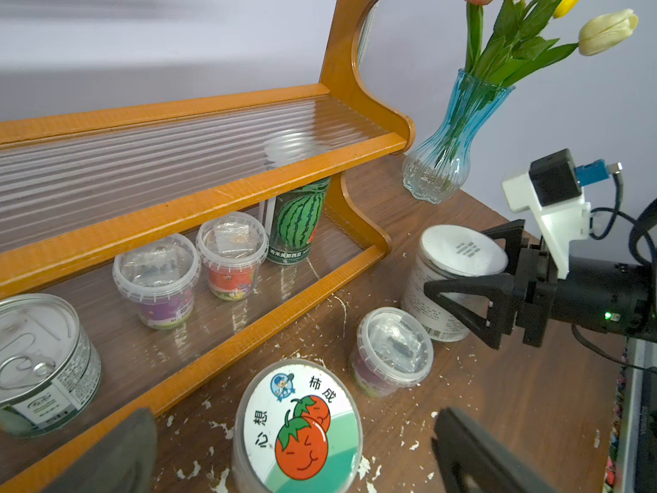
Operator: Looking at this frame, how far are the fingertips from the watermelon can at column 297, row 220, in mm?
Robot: 237 millimetres
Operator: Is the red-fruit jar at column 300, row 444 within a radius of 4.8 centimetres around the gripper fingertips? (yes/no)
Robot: no
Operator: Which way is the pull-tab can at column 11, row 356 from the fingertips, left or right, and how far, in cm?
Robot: left: 18.0 centimetres
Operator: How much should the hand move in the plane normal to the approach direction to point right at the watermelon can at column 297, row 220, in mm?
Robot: right: 6 millimetres, down: 22 millimetres
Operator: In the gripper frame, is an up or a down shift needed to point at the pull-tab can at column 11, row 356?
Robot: down
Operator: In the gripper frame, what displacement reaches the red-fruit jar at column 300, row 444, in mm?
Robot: right: 5 millimetres, down: 90 millimetres, forward: 50 millimetres
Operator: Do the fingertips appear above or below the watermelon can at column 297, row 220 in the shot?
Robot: below
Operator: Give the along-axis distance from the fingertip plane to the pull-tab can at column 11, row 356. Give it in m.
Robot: 0.079 metres
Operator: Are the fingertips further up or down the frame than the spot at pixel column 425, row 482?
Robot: up
